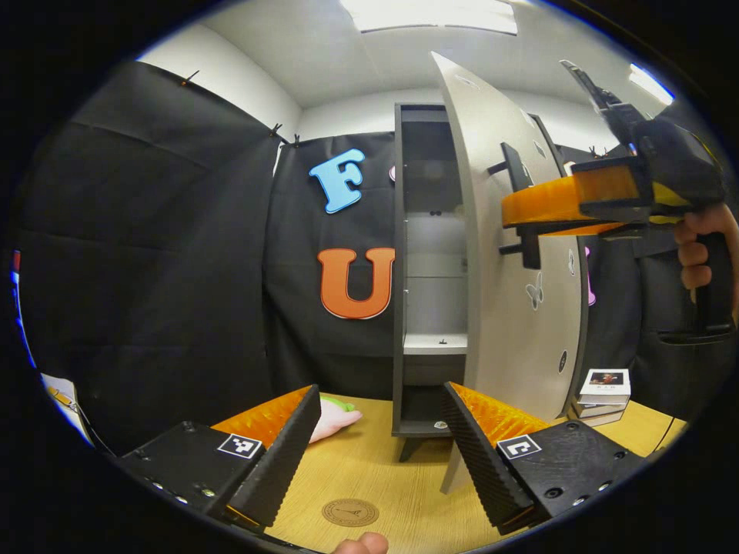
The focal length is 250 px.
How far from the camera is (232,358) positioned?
78.7 centimetres

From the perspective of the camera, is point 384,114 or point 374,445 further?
point 384,114

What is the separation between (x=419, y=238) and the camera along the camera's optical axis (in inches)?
26.20

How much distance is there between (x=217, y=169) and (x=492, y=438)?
105.2 centimetres

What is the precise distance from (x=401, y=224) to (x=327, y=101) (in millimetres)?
1978

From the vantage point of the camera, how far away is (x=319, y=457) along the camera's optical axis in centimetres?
42.0

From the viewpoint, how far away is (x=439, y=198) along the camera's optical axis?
26.03 inches

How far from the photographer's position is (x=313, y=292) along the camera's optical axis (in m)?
0.92

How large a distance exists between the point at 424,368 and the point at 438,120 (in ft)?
2.38

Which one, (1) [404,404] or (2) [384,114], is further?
(2) [384,114]

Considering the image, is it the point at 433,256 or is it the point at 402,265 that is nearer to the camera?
the point at 402,265

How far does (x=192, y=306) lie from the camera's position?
2.251 feet

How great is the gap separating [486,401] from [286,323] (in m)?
0.92

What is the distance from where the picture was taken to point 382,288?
848 mm

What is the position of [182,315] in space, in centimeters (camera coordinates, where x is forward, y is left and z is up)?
(65.0, 63.9, -14.6)

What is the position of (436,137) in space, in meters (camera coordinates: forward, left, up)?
(0.527, -0.167, 0.413)

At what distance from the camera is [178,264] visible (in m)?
0.65
